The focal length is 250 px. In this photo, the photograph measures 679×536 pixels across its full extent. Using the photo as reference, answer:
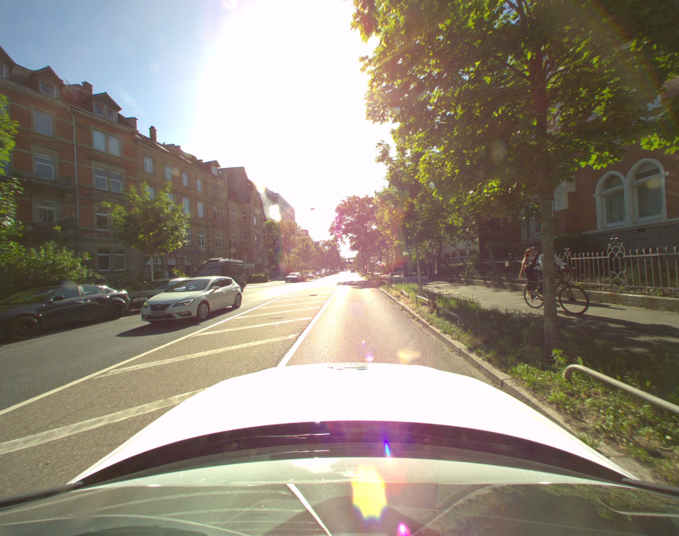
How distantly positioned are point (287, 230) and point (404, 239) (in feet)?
185

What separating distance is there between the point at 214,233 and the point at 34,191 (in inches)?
681

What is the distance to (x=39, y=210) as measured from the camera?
67.5 feet

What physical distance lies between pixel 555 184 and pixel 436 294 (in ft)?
21.7

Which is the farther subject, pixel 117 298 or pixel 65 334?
pixel 117 298

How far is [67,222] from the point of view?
20.9 meters

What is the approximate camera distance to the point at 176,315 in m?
8.84

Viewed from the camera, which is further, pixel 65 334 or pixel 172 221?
pixel 172 221

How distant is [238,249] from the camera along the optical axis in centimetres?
4243

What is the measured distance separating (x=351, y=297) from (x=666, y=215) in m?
13.4

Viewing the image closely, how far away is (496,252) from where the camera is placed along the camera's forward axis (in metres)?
18.7

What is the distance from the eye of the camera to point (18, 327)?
22.4 ft

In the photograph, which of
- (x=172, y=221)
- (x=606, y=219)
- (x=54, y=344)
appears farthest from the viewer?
(x=172, y=221)

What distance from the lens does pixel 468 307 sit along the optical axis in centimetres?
688

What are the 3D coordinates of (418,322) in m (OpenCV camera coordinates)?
(2.00, 1.49, 6.82)

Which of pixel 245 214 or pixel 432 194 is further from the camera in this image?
pixel 245 214

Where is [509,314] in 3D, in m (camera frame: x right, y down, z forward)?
(3.68, 1.05, 5.66)

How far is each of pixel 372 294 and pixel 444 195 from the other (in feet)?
32.3

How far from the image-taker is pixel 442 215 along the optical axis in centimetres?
873

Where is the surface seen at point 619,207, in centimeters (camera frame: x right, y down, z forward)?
(1361, -289, 1259)

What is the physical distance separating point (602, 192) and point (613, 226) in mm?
1900

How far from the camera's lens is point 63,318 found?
7877 mm

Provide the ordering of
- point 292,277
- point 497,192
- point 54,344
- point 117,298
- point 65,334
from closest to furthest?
point 497,192
point 54,344
point 65,334
point 117,298
point 292,277
